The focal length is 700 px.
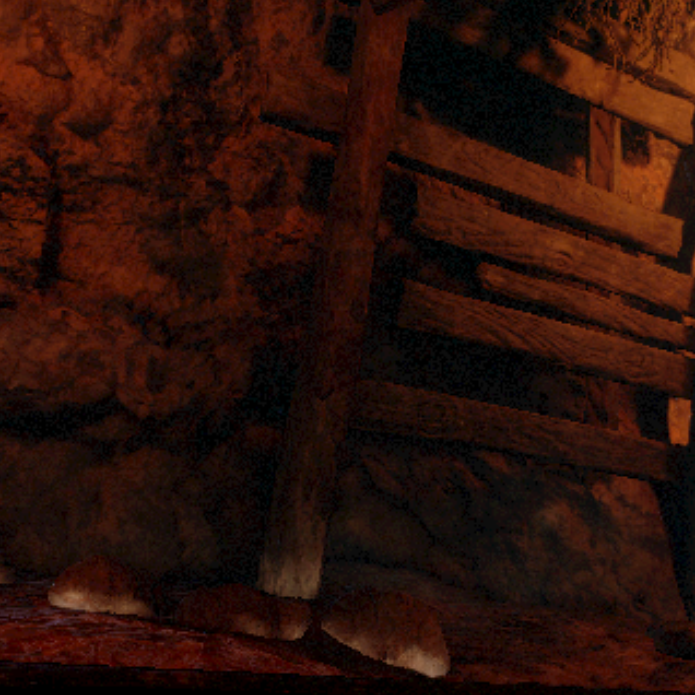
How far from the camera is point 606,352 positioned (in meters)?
4.10

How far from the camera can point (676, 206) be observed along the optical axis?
4785mm

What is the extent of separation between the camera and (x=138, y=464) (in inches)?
127

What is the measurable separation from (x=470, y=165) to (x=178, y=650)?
2.98 m

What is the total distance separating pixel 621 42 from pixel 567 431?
226cm

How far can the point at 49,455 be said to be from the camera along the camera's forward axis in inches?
120

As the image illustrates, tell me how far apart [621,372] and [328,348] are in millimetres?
1942

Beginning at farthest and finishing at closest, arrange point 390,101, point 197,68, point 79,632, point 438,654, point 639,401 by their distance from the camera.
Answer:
point 639,401 > point 197,68 > point 390,101 > point 438,654 > point 79,632

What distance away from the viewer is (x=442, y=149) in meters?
3.67

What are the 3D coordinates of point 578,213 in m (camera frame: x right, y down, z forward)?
(1.27, -0.73, 4.04)

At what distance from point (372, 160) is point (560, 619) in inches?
92.1

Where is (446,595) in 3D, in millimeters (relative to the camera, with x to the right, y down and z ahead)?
(544, 1386, 3824)

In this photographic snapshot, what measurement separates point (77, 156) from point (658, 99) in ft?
10.9

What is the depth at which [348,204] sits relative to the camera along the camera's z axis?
3.24 meters

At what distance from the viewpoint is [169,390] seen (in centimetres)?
338

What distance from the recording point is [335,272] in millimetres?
3211

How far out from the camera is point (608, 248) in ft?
13.6

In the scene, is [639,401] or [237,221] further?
[639,401]

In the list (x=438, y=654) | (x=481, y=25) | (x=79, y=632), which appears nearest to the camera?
(x=79, y=632)

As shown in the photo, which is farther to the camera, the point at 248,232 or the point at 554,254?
the point at 554,254

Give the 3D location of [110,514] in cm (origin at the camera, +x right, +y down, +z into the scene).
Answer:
(-108, 77, 308)

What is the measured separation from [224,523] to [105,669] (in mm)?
2296

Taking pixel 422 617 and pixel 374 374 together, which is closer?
pixel 422 617
